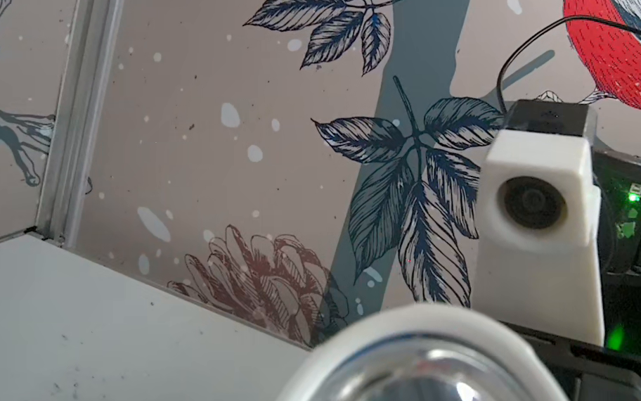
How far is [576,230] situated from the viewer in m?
0.134

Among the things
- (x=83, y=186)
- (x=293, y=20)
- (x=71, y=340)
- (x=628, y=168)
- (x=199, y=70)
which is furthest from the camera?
(x=83, y=186)

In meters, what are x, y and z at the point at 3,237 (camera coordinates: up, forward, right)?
(-0.041, 0.773, -0.430)

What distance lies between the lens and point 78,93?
76.0cm

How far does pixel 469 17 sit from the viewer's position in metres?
0.566

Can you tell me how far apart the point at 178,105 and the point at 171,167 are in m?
0.087

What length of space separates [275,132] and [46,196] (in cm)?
36.4

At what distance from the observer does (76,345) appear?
0.583 m

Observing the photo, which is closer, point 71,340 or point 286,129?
point 71,340

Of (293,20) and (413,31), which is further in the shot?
(293,20)

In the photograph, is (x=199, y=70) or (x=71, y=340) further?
(x=199, y=70)

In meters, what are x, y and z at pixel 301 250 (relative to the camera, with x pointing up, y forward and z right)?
(-0.065, 0.721, -0.022)

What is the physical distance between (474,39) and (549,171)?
1.630 ft

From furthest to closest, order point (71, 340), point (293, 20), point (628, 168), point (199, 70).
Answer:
1. point (199, 70)
2. point (293, 20)
3. point (71, 340)
4. point (628, 168)

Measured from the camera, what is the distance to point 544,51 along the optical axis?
0.545m

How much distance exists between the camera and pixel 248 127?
702 millimetres

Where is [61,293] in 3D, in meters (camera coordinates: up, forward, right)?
(-0.099, 0.660, -0.302)

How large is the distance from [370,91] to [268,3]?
180 millimetres

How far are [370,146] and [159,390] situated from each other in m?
0.353

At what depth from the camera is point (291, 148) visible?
68.8cm

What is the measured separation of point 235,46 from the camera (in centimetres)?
68.2

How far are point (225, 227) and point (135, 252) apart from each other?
15.8cm

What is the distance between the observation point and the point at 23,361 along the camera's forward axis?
549 millimetres
